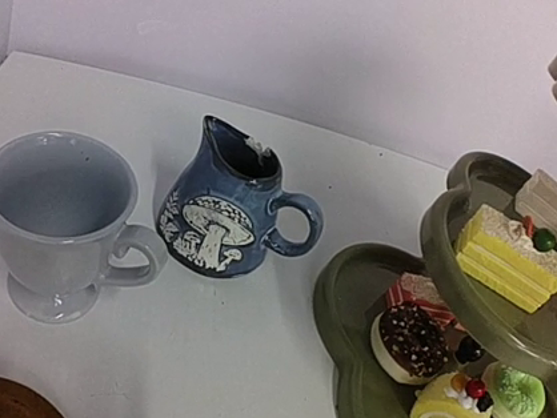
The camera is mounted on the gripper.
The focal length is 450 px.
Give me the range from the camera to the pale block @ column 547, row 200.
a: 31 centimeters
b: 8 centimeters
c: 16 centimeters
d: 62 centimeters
a
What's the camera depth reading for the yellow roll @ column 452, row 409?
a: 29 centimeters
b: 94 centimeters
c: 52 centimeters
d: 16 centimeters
a
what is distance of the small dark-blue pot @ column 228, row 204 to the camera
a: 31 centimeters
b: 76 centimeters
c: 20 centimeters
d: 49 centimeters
a
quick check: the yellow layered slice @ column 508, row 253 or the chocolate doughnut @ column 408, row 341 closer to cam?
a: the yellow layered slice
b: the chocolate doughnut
a
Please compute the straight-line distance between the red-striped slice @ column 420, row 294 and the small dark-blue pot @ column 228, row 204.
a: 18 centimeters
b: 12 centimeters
a
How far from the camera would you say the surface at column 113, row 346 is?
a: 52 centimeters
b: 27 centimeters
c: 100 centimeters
b
